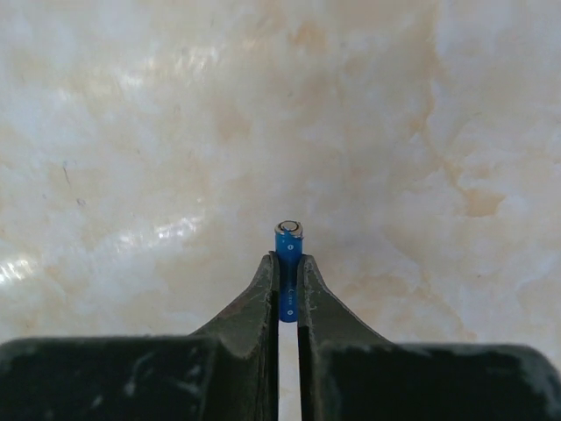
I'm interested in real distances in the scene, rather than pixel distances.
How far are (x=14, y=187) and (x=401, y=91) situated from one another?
17.6 cm

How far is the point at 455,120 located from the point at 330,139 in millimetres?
57

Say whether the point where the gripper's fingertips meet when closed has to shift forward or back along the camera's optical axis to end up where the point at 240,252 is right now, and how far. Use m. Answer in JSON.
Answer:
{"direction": "forward", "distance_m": 0.036}

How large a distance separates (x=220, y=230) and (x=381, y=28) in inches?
4.46

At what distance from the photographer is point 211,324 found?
3.39 inches

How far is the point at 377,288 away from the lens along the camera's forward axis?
7.59 inches

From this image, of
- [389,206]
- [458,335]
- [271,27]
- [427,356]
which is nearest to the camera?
[427,356]

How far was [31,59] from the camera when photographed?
0.516 ft

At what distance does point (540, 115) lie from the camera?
16.7 centimetres

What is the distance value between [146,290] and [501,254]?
181 mm

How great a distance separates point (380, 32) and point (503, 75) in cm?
5.9

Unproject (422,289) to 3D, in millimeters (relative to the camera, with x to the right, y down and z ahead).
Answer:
(74, 42, 194)

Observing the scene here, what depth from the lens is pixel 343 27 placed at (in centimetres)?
15.5

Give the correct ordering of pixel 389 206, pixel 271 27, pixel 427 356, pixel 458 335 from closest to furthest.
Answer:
pixel 427 356
pixel 271 27
pixel 389 206
pixel 458 335

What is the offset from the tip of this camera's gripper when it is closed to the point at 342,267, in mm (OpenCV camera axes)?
(27, 7, 40)

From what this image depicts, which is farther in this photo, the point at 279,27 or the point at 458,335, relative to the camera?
the point at 458,335

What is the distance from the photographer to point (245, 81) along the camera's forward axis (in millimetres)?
161

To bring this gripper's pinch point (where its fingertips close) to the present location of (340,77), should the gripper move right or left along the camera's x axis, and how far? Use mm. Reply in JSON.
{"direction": "right", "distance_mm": 21}

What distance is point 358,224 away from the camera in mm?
182

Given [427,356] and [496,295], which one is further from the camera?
[496,295]

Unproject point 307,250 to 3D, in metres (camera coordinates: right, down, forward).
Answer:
(0.013, 0.020, 0.185)

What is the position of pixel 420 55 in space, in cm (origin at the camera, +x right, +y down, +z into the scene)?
(6.0, -6.6, 15.8)

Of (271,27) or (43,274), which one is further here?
(43,274)

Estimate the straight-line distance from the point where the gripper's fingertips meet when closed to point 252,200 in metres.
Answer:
0.042

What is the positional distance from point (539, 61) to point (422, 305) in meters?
0.128

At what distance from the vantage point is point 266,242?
184 millimetres

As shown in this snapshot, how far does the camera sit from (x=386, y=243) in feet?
0.607
